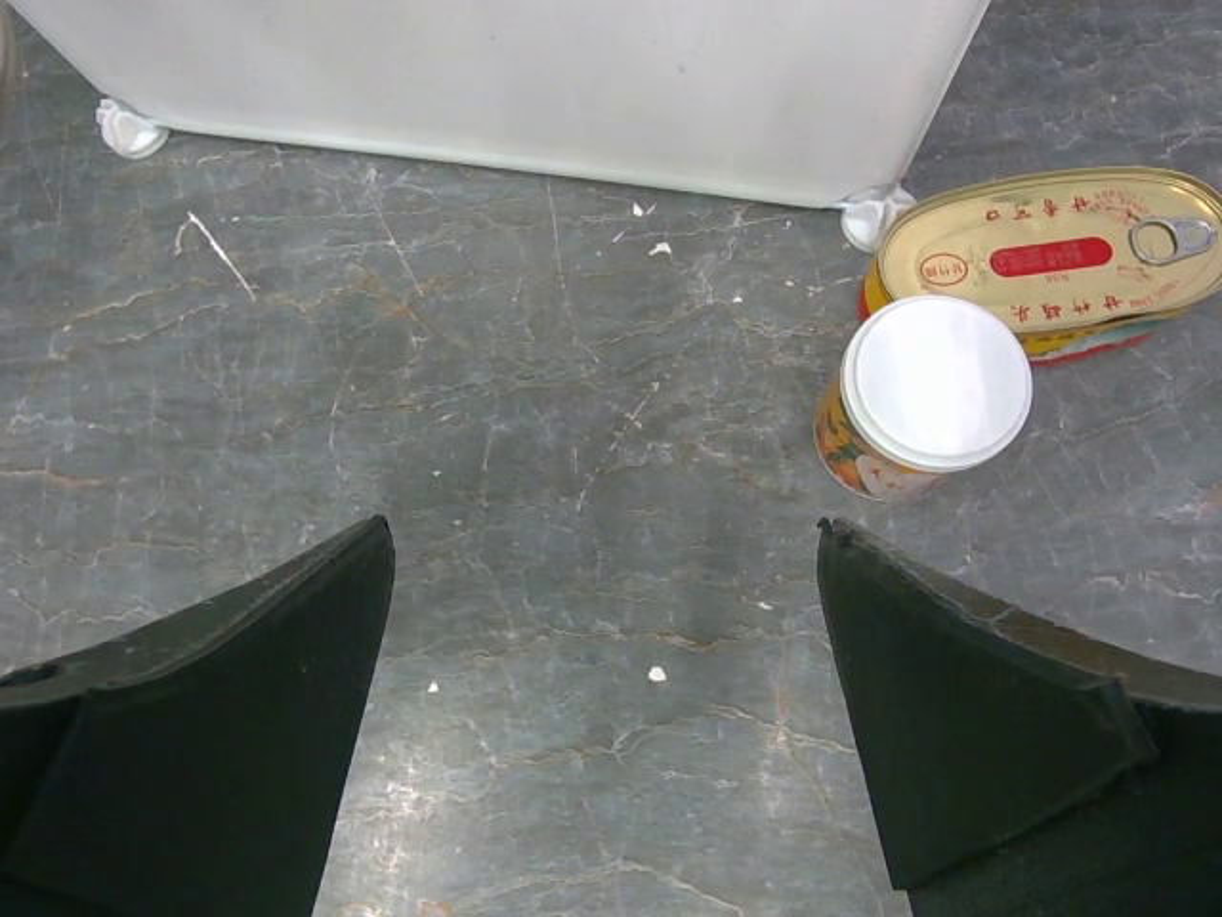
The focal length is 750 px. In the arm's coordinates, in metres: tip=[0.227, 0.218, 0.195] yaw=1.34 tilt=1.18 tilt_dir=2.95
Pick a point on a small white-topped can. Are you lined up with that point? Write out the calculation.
Small white-topped can: pixel (927, 400)
Going straight down, the gripper lands at: (648, 620)
Gap right in the image ≈ 0.104 m
Gap up in the image ≈ 0.070 m
Image right, in the arm's axes = (cos(yaw), sin(yaw)) = (cos(1.34), sin(1.34)) = (0.229, 0.973)
Image up, in the arm's axes = (-sin(yaw), cos(yaw)) = (-0.973, 0.229)
Move = gap right * image right + gap up * image up = 0.104 * (0.229, 0.973) + 0.070 * (-0.973, 0.229) = (-0.044, 0.117) m
Goal = tip + move = (0.227, 0.218) + (-0.044, 0.117) = (0.183, 0.335) m
Length of the move = sqrt((-0.044)^2 + 0.117^2) = 0.125 m
Lined up (within 0.02 m)? 0.125 >= 0.02, so no
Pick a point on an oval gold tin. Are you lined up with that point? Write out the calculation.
Oval gold tin: pixel (1079, 256)
Going straight down, the gripper lands at: (648, 620)
Gap right in the image ≈ 0.186 m
Gap up in the image ≈ 0.143 m
Image right, in the arm's axes = (cos(yaw), sin(yaw)) = (cos(1.34), sin(1.34)) = (0.229, 0.973)
Image up, in the arm's axes = (-sin(yaw), cos(yaw)) = (-0.973, 0.229)
Move = gap right * image right + gap up * image up = 0.186 * (0.229, 0.973) + 0.143 * (-0.973, 0.229) = (-0.097, 0.214) m
Goal = tip + move = (0.227, 0.218) + (-0.097, 0.214) = (0.130, 0.432) m
Length of the move = sqrt((-0.097)^2 + 0.214^2) = 0.235 m
Lined up (within 0.02 m)? 0.235 >= 0.02, so no
